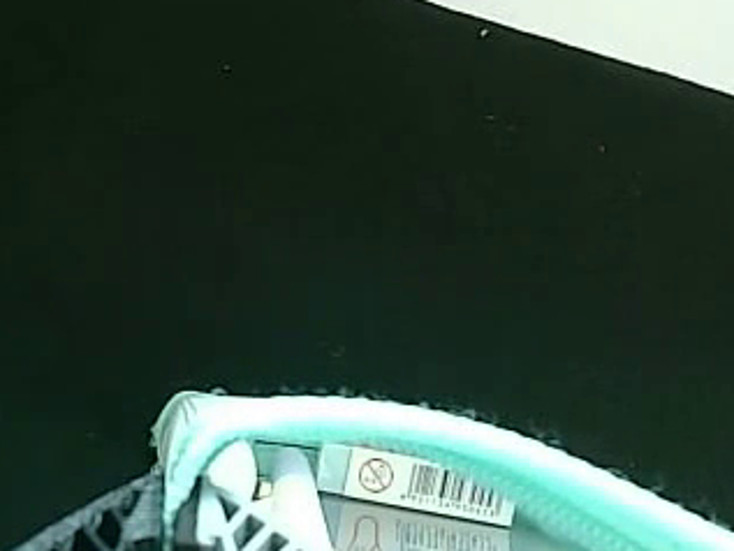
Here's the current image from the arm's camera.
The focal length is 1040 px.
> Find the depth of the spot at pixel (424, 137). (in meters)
Roughly 0.317 meters
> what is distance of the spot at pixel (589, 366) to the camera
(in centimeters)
Roughly 30.9 centimeters
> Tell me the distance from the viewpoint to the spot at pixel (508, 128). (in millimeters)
Roughly 321 millimeters
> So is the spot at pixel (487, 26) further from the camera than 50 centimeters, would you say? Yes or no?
No
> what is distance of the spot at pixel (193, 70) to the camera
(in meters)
Roughly 0.307 meters
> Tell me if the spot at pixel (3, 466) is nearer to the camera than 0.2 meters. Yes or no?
No
